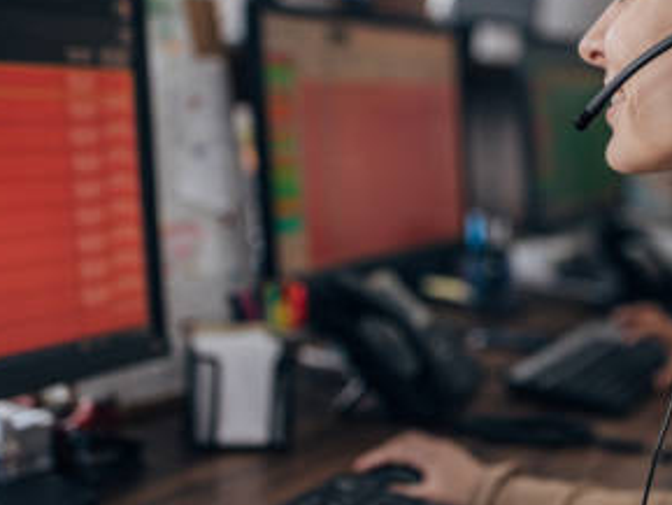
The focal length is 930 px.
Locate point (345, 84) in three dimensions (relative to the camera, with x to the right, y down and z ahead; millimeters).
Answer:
(16, -243, 1371)

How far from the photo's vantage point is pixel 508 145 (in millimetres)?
1999

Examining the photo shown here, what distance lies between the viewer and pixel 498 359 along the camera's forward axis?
1.50 metres

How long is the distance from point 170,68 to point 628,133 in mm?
743

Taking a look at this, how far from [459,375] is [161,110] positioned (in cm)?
54

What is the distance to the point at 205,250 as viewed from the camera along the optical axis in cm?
135

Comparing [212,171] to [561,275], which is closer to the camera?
[212,171]

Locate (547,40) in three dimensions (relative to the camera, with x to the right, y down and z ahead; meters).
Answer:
(0.45, -0.45, 1.97)

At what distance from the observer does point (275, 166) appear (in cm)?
125

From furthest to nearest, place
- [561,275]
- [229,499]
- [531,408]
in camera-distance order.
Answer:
1. [561,275]
2. [531,408]
3. [229,499]

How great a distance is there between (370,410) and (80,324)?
423mm

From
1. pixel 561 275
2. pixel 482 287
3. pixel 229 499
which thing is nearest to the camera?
pixel 229 499

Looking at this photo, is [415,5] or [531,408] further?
[415,5]

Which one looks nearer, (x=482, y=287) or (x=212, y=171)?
(x=212, y=171)

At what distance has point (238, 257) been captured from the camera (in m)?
1.39

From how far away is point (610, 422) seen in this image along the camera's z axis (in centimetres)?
120

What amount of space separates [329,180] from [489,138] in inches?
31.1

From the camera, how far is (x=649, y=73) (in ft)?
2.37

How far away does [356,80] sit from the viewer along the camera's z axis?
140cm

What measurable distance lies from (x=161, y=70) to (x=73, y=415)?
0.48 metres

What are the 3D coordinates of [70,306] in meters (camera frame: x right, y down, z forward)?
(-0.26, 0.05, 0.98)

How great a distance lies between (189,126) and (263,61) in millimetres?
161

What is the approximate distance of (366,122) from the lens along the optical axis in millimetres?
1425
